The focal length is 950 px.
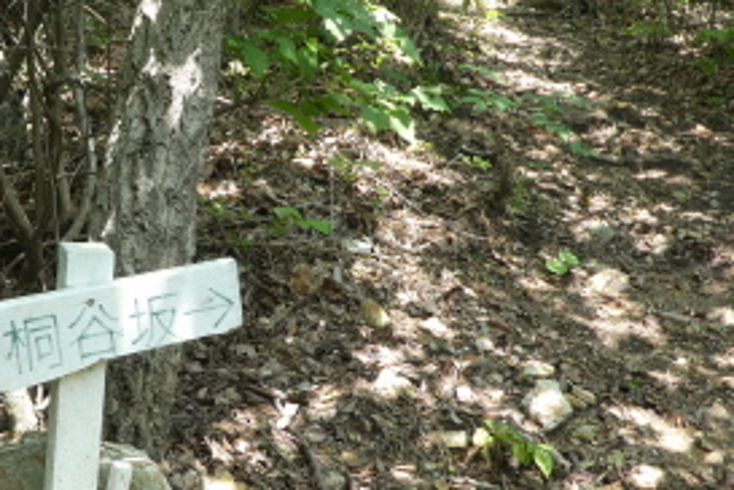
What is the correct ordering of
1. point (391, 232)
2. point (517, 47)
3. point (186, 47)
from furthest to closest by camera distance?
point (517, 47) → point (391, 232) → point (186, 47)

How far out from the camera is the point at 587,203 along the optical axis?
649 cm

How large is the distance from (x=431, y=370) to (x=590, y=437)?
74 cm

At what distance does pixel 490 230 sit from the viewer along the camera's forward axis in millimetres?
5785

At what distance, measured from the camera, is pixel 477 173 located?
20.8 feet

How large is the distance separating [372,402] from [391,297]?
0.85 meters

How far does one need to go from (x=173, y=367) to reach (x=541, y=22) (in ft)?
26.8

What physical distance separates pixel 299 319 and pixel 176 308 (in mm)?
1912

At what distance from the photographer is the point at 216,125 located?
5675mm

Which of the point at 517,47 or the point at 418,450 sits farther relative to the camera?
the point at 517,47

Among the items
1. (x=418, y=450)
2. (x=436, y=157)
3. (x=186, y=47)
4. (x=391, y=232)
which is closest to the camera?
(x=186, y=47)

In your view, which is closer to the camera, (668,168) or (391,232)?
(391,232)

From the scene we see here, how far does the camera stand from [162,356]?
313 centimetres

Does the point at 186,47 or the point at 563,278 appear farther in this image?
the point at 563,278

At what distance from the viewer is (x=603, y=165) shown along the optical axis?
7155mm

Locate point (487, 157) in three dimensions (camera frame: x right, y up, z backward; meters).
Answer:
(0.82, 0.59, -6.63)

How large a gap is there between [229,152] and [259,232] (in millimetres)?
761

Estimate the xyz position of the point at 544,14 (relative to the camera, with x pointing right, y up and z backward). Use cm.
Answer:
(192, 251, -1071)

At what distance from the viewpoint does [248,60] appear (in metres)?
2.86

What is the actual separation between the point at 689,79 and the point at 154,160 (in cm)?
688

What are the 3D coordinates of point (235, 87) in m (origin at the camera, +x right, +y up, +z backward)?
(-0.80, 0.95, -5.74)

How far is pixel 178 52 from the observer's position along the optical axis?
288 centimetres

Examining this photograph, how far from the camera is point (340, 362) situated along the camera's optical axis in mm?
4230
